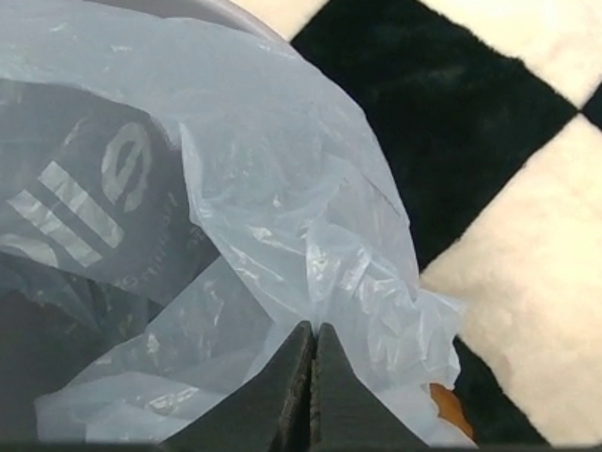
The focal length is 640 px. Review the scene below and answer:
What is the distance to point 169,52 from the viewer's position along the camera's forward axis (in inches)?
8.64

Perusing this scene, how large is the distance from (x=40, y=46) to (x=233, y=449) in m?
0.191

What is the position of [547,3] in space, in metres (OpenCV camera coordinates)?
(0.144, -0.129, 0.369)

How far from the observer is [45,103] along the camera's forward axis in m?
0.245

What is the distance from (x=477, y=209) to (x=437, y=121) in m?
0.055

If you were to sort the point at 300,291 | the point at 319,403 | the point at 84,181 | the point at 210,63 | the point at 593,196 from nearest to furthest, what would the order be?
1. the point at 319,403
2. the point at 300,291
3. the point at 210,63
4. the point at 84,181
5. the point at 593,196

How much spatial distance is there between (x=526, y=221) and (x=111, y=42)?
23.9 cm

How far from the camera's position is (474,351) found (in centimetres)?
38.8

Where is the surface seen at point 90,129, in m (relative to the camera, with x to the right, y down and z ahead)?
(-0.080, -0.037, 0.253)

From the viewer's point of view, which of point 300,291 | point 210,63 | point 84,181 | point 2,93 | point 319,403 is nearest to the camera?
point 319,403

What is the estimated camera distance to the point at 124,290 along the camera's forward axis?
0.298 meters

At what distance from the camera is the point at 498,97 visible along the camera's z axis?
35.5 cm

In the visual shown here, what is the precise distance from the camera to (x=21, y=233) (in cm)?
27.4

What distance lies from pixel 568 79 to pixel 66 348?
304 millimetres

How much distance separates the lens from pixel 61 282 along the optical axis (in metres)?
0.304

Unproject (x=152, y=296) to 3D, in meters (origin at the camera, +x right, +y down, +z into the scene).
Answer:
(-0.067, 0.032, 0.298)

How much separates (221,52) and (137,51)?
2.9cm

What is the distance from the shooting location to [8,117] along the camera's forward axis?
246mm

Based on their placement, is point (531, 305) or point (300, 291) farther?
point (531, 305)

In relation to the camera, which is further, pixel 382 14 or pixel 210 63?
pixel 382 14

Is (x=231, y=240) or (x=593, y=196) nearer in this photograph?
(x=231, y=240)

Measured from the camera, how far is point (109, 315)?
1.019ft

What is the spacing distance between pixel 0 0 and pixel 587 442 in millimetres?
381
